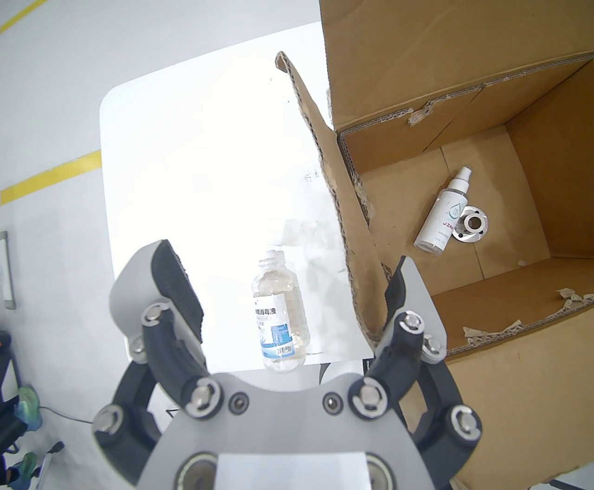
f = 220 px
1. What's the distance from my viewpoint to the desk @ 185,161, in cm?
40.5 centimeters
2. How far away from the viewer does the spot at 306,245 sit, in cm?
37.5 centimeters
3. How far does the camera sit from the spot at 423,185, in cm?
34.8 centimeters
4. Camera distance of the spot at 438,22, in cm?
13.7 centimeters
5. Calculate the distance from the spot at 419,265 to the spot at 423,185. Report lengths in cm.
12.8 centimeters
